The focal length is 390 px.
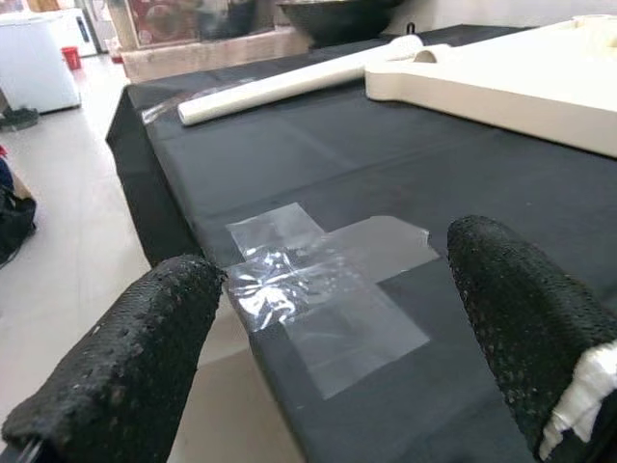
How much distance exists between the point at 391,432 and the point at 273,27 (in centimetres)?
129.8

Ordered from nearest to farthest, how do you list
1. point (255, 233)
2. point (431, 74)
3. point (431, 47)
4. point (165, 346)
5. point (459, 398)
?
1. point (165, 346)
2. point (459, 398)
3. point (255, 233)
4. point (431, 74)
5. point (431, 47)

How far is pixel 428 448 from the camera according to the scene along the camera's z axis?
0.14 m

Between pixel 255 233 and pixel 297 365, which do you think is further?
pixel 255 233

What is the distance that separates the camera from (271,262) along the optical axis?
23.8 centimetres

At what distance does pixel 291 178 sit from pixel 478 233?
0.824 feet

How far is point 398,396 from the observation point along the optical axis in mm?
155

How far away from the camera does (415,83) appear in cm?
46.5

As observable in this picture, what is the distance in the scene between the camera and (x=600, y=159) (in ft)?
1.01

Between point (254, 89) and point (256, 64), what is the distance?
27.2 centimetres

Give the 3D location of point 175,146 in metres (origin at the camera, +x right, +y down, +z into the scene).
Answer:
(-0.147, -0.088, 0.423)

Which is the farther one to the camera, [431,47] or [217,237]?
[431,47]

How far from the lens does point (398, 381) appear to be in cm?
16.1

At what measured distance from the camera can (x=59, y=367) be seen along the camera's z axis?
2.39 inches

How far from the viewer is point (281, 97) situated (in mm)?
531

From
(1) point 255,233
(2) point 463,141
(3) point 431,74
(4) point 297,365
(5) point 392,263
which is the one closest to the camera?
(4) point 297,365

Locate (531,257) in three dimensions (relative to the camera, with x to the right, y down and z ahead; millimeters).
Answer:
(43, 6, 76)

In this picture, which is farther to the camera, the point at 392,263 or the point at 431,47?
the point at 431,47

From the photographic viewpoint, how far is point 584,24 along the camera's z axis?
0.56 meters

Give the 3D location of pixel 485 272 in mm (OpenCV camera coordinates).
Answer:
(37, 10, 83)

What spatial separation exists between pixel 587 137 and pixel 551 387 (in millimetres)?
333

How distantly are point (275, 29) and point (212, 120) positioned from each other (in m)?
0.88

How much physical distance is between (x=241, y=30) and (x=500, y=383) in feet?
4.19
